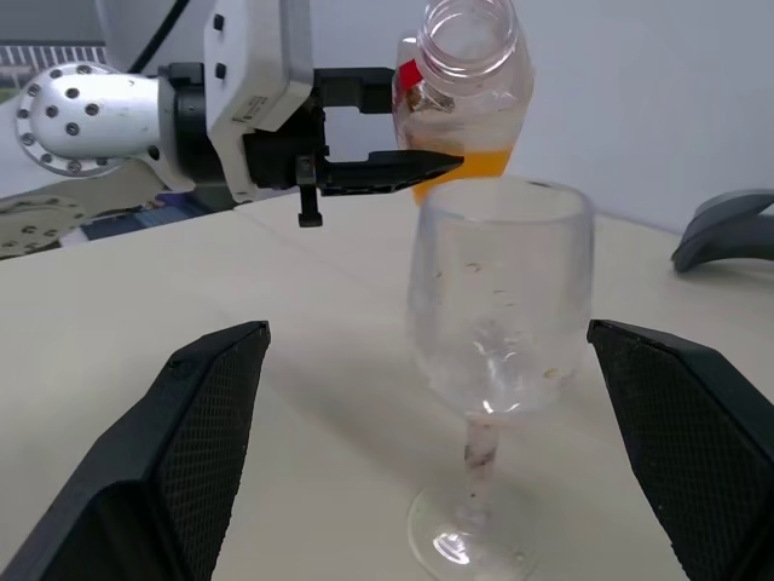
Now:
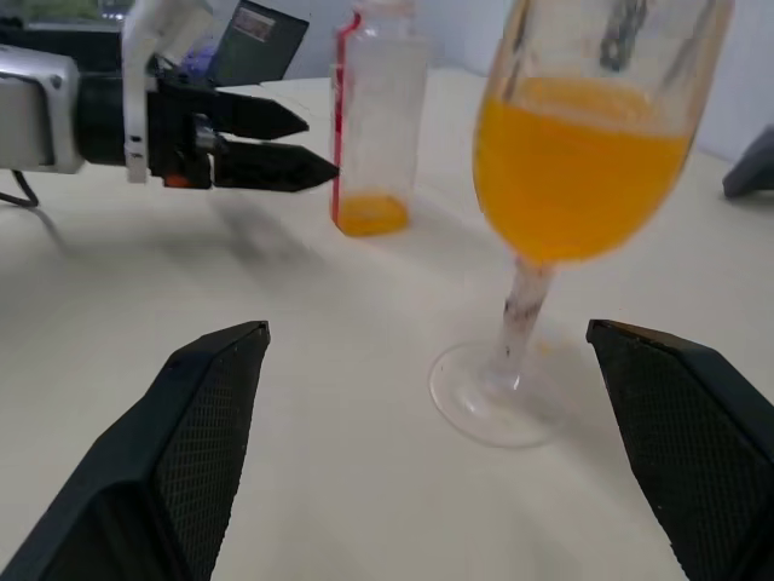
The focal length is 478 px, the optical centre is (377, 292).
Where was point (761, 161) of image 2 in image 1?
[700, 240]
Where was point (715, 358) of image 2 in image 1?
on the gripper
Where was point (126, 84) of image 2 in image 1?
moved
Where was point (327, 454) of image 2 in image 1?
out of view
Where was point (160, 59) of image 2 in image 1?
moved
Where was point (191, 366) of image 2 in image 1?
on the gripper
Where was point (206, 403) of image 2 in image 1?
on the gripper
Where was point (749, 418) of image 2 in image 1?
on the gripper
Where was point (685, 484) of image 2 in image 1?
on the gripper
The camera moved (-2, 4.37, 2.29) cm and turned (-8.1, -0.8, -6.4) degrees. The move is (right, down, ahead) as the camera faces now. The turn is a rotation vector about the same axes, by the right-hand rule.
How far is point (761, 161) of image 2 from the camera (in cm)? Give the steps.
In image 1: (700, 240)
Lens distortion: too large to triangulate
Depth ≈ 46.0 cm
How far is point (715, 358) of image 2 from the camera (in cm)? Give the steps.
In image 1: it moves with the camera, so can't triangulate
Depth ≈ 7.4 cm
